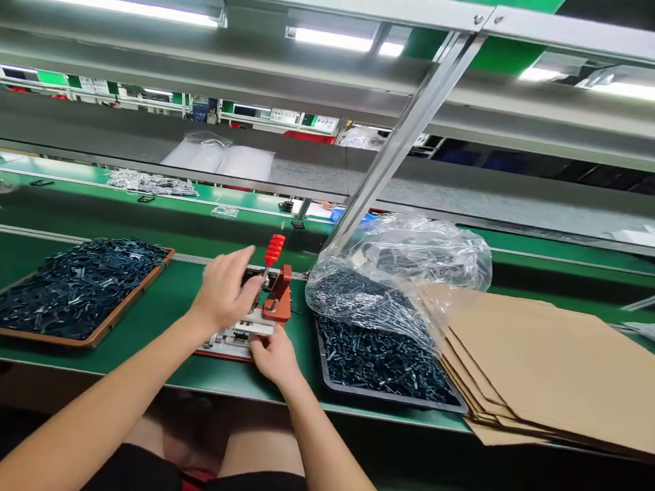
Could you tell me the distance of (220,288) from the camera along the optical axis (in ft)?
0.85

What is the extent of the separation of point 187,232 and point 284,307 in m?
1.04

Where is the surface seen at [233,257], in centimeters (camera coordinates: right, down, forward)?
(-13.4, 2.4, 28.8)

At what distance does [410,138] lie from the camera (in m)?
0.47

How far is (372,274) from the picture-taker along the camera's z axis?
646mm

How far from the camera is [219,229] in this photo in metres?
1.16

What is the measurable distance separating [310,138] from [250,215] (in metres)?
0.61

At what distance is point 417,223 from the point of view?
0.53 meters

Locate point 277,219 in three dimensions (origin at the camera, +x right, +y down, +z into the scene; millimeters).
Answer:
(-335, -240, 1434)

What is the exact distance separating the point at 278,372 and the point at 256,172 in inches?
22.59

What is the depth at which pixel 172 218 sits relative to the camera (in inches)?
36.32

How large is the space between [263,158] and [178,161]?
0.23m

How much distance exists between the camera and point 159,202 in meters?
0.91

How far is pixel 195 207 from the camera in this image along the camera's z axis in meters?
1.00

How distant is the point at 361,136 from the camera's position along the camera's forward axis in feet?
3.21

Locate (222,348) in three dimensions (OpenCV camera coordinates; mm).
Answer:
(-207, 280, 390)
